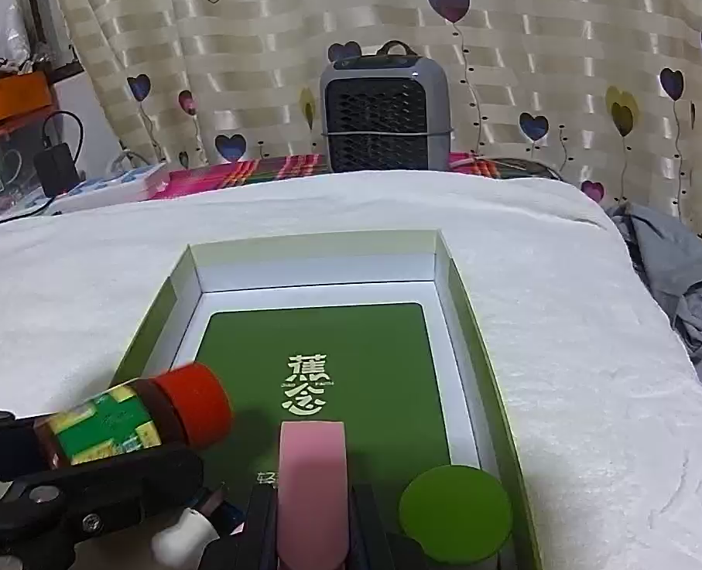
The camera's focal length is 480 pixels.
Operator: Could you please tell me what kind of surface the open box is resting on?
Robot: The open box is resting on a surface covered with a soft white cloth.
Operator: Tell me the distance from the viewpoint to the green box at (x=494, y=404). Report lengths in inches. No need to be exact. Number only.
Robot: 6
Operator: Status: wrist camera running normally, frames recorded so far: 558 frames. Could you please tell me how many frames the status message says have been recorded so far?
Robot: The status message says 558 frames have been recorded so far.
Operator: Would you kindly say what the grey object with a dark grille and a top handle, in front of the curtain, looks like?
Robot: A small portable heater or fan
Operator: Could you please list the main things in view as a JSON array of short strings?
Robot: ["open green box", "bottle with red cap", "pink block-like object", "round green object", "grey grilled appliance", "white cloth", "patterned curtain", "plaid cloth", "power strip", "black gripper"]
